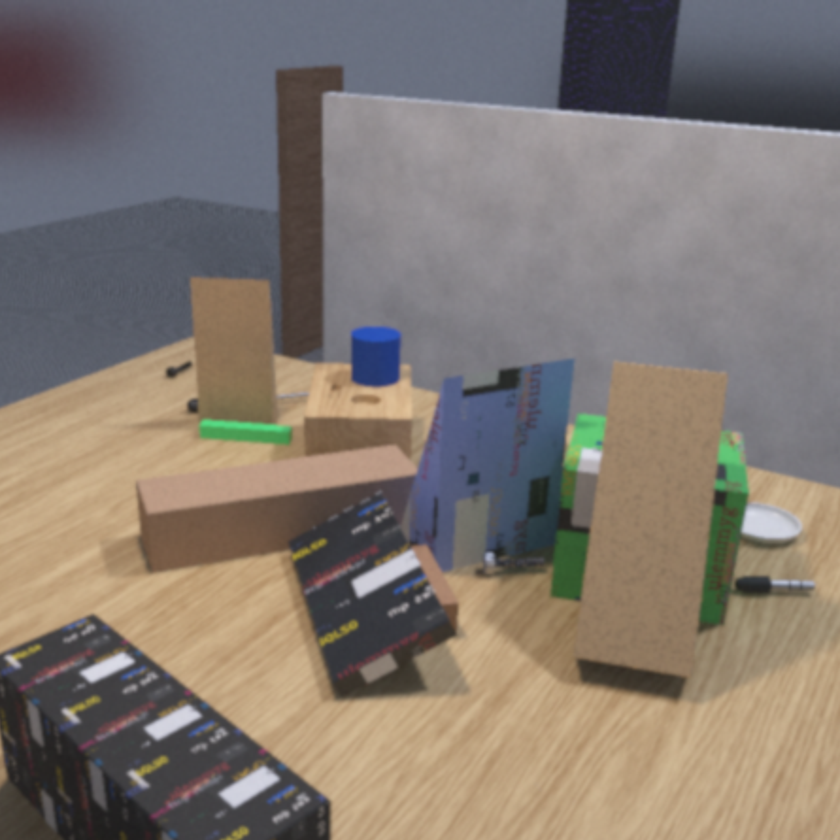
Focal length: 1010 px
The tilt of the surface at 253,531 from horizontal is 90°.
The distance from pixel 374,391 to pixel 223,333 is 143 mm.
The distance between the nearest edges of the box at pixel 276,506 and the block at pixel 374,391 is 18 mm.
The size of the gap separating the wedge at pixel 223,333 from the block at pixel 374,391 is 36 mm.
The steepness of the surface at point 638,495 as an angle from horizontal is 57°.
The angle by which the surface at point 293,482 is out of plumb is 89°.
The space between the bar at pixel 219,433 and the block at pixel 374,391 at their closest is 18 mm.
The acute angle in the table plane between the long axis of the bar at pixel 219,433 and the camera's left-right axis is 6°.
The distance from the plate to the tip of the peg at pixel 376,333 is 40 mm.
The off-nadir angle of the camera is 67°.
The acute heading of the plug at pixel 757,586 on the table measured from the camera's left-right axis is 1°.
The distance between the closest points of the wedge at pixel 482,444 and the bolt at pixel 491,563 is 5 mm.
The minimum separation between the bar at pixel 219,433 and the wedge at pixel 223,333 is 8 mm.
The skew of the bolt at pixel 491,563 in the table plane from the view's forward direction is 83°.
